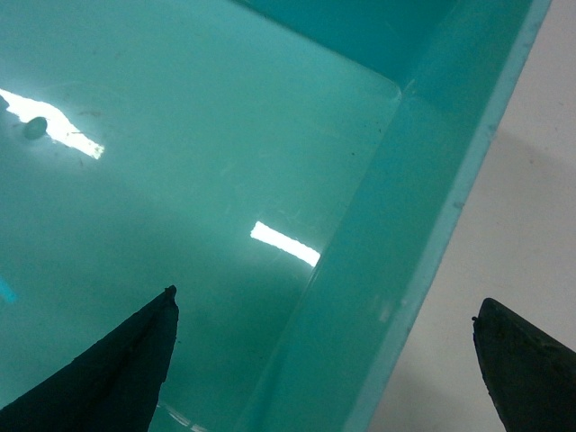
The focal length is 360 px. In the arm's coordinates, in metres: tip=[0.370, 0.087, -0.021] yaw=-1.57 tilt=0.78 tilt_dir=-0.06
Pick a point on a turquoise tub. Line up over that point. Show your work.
Turquoise tub: pixel (271, 157)
Spot straight below the gripper: (305, 308)
Offset right in the image: about -0.018 m
Offset up in the image: about 0.070 m
Image right, in the arm's axes = (cos(yaw), sin(yaw)) = (cos(-1.57), sin(-1.57)) = (0.001, -1.000)
Image up, in the arm's axes = (-sin(yaw), cos(yaw)) = (1.000, 0.001)
Move = offset right * image right + offset up * image up = -0.018 * (0.001, -1.000) + 0.070 * (1.000, 0.001) = (0.070, 0.018) m
Target = tip + move = (0.370, 0.087) + (0.070, 0.018) = (0.440, 0.105) m
Length of the move = sqrt(0.070^2 + 0.018^2) = 0.072 m
Lined up before moving (within 0.02 m)? 0.072 >= 0.02, so no
